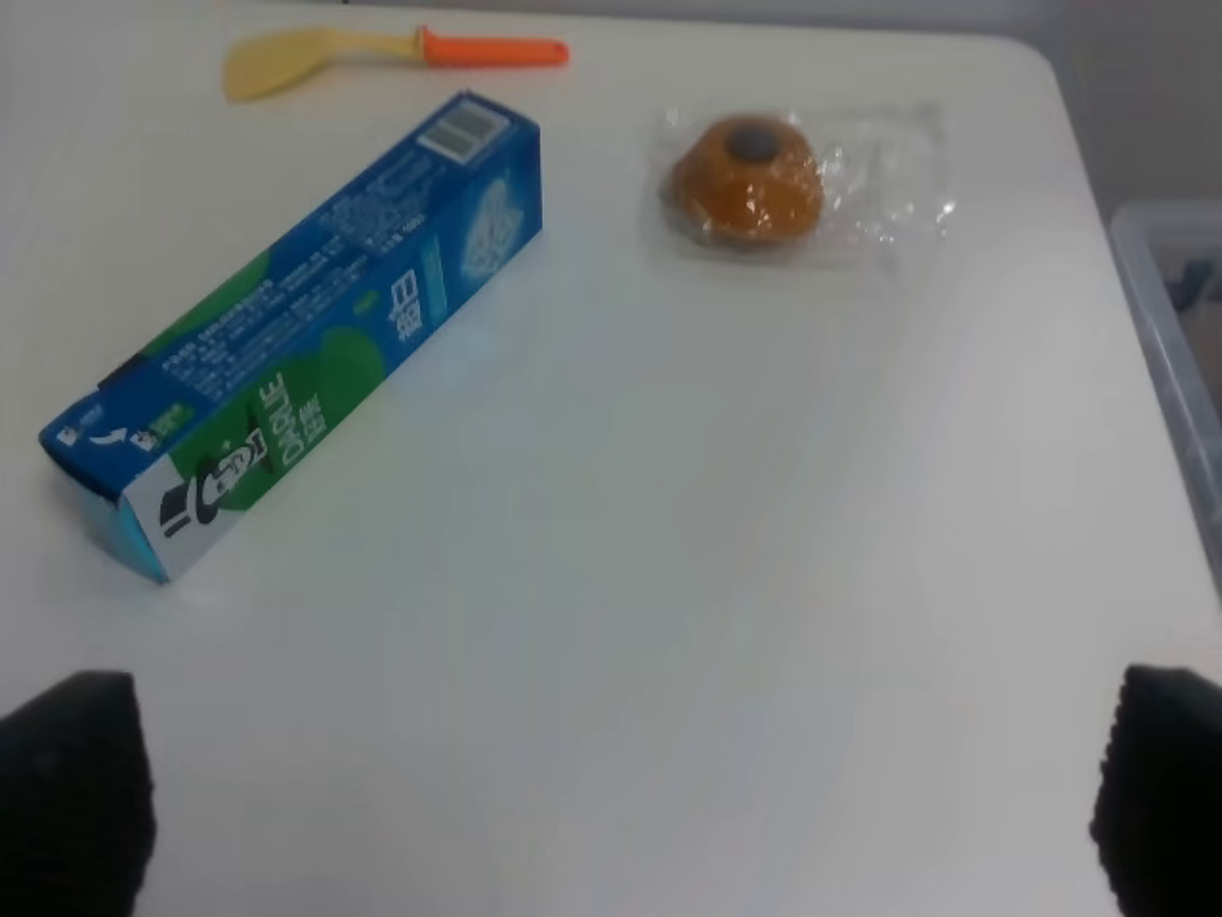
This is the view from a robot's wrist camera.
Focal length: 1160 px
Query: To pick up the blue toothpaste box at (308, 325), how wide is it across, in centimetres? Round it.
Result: About 7 centimetres.
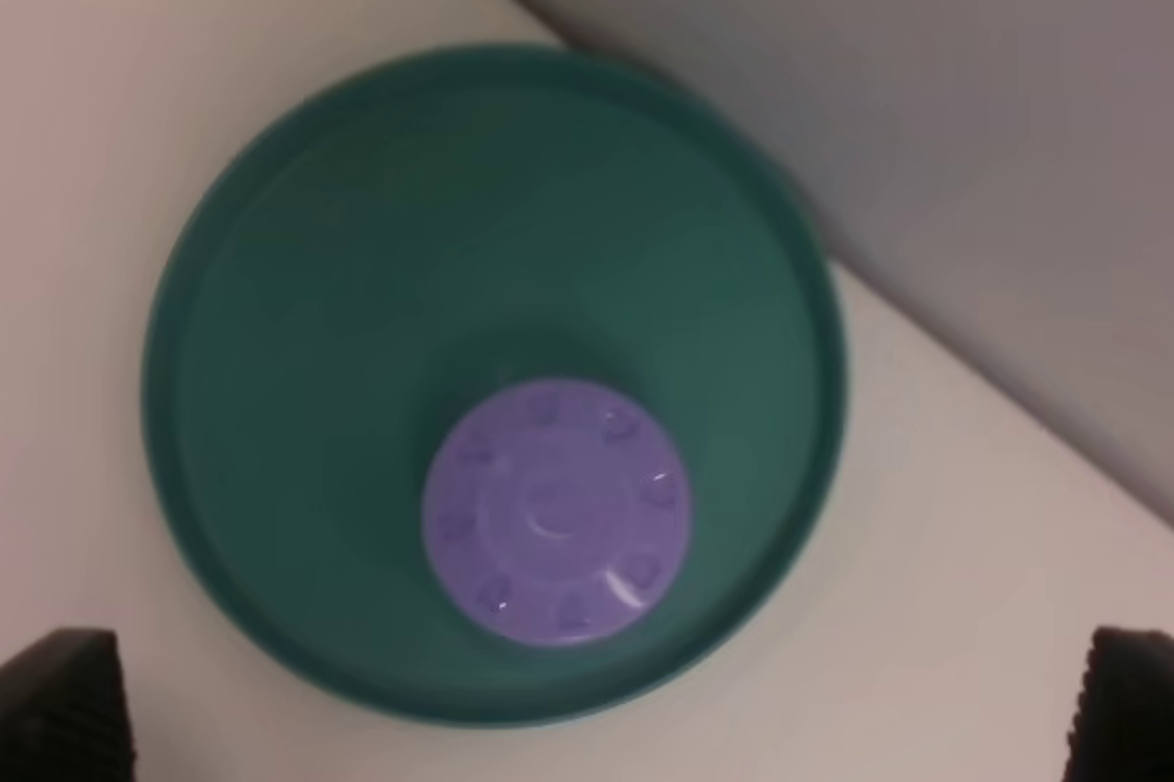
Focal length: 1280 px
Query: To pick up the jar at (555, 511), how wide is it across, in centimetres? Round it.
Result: About 8 centimetres.
